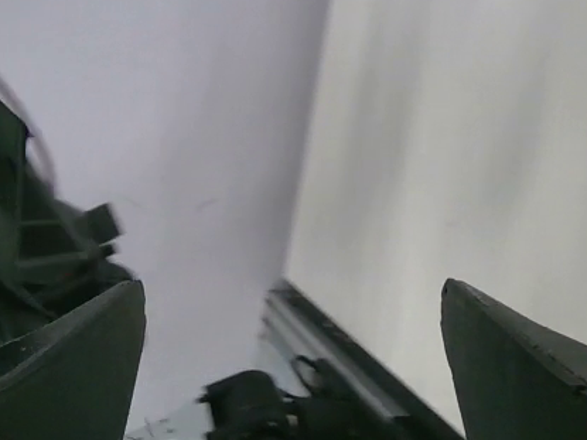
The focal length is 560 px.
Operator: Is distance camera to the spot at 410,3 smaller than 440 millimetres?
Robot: no
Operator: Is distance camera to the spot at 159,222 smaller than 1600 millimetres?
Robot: yes
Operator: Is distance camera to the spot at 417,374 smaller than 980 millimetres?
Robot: yes
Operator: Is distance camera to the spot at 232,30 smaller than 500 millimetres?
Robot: no
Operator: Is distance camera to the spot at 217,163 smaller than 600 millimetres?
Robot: no
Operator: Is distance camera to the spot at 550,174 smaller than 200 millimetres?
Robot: no
